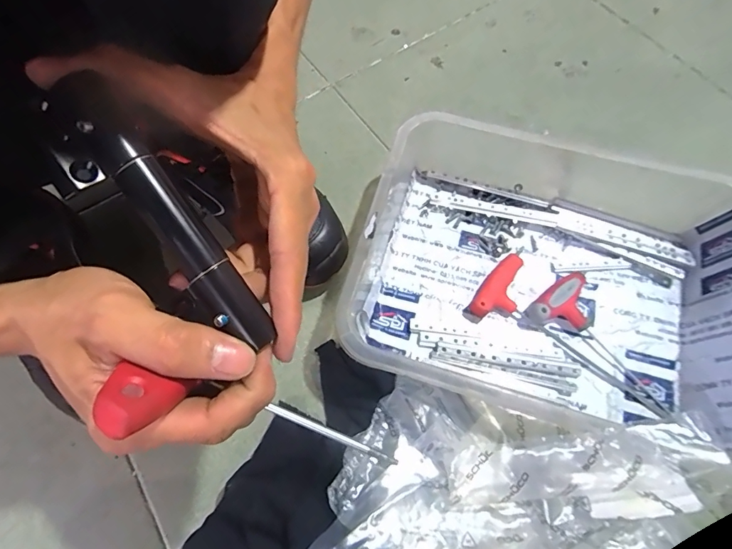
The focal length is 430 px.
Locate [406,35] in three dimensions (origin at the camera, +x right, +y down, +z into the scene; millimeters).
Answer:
(56, -334, 610)

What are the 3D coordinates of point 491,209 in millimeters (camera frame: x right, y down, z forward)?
(134, -71, 477)

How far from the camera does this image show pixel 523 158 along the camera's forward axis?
1.646 feet

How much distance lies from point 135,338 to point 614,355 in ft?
1.351

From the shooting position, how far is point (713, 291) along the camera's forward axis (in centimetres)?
41.0

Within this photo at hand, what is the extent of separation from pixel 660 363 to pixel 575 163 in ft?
0.746

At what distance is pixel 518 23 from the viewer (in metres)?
0.618

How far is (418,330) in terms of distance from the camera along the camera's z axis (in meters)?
0.428

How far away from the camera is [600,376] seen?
41.0 centimetres

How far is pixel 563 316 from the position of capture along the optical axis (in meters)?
0.431

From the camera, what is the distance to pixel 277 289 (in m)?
0.199

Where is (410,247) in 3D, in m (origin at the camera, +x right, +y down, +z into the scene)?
(0.047, -0.029, 0.472)

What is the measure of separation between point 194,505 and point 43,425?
6.40 inches

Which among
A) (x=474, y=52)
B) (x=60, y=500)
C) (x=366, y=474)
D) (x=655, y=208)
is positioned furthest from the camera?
(x=474, y=52)

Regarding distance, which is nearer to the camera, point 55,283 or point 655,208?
point 55,283

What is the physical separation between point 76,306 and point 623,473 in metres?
0.343

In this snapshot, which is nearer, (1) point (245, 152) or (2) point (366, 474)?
(1) point (245, 152)

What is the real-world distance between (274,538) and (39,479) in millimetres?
240

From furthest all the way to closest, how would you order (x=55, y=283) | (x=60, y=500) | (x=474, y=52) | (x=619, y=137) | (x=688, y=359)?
1. (x=474, y=52)
2. (x=619, y=137)
3. (x=688, y=359)
4. (x=60, y=500)
5. (x=55, y=283)

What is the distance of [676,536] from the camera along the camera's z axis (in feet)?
0.973

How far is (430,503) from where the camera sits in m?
0.311

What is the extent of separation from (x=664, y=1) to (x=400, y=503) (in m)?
0.719

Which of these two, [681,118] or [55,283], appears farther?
[681,118]
